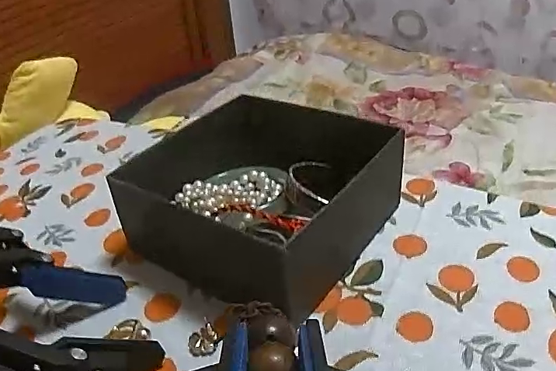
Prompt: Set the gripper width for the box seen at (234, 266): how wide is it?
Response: 15.0 cm.

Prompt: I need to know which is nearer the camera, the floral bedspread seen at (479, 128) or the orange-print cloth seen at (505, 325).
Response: The orange-print cloth.

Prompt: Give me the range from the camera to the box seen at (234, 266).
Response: 22.9 cm.

